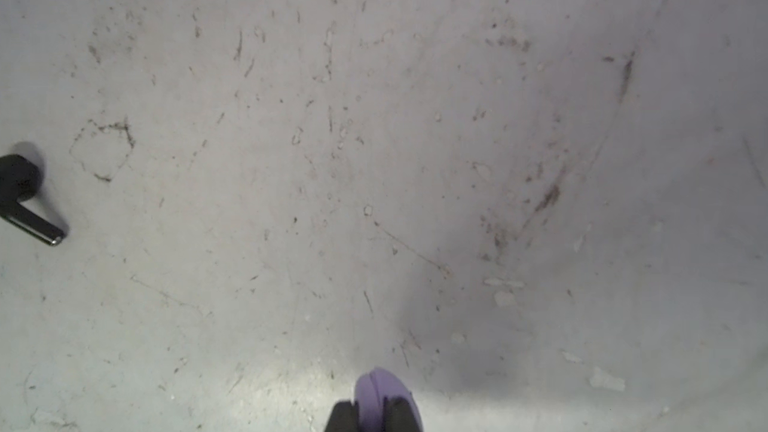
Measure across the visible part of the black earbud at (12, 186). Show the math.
Physical span ≈ 2.7 cm
Edge pixels: (0, 157), (33, 235)
Span in the image = √((33 - 0)² + (235 - 157)²) = 85 px
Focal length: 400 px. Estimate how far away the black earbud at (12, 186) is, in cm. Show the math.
Distance = focal length × physical span / span in the image = 400 × 2.7 / 85 = 12.7 cm
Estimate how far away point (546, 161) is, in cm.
11.6
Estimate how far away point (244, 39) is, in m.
0.129
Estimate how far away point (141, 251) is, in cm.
13.9
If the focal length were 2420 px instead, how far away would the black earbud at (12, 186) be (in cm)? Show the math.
Distance = focal length × physical span / span in the image = 2420 × 2.7 / 85 = 76.9 cm
